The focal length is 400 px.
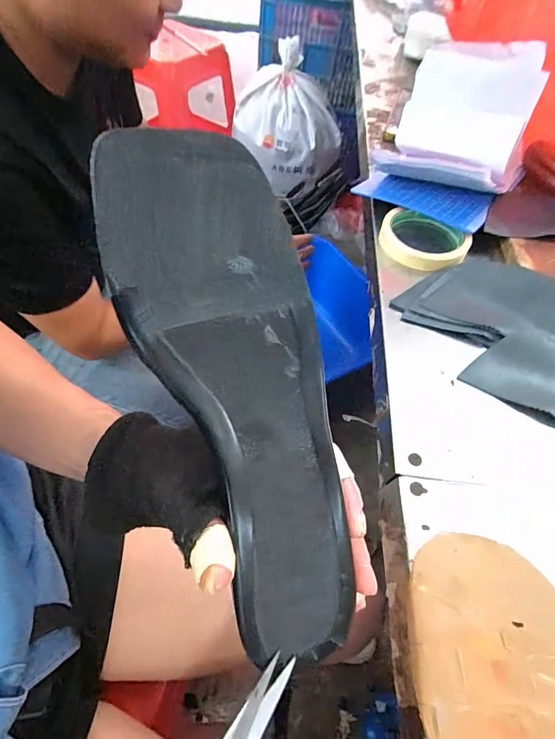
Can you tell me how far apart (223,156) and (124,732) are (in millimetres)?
421

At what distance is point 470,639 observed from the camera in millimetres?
227

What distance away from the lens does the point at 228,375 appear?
7.11 inches

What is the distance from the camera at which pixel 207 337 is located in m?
0.179

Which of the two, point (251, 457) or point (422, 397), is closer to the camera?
point (251, 457)

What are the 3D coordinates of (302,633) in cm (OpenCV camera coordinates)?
(1.1, 11.6, 17.1)

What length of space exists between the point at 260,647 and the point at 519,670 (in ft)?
0.531

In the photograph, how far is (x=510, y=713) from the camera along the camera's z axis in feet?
0.681

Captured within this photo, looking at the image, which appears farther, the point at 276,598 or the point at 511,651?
the point at 511,651

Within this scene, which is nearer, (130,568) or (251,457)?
(251,457)

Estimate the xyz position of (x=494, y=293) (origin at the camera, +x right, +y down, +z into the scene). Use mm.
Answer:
(207, -73, 378)

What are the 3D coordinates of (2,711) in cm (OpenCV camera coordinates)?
(-14.1, 17.5, 20.1)

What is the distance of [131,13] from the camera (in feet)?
1.360

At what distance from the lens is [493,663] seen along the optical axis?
0.220 m

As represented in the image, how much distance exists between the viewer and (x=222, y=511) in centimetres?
16.5

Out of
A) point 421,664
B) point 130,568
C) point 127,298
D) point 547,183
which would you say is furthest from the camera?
point 547,183

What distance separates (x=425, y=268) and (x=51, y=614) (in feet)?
1.417

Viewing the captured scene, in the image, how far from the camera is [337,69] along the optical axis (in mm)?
1342

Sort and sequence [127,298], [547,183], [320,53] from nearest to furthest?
1. [127,298]
2. [547,183]
3. [320,53]

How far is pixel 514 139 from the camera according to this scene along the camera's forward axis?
1.369ft

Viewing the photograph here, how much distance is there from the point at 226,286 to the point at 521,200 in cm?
44.7

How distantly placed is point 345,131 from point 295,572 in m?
1.704

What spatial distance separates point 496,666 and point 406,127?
500mm
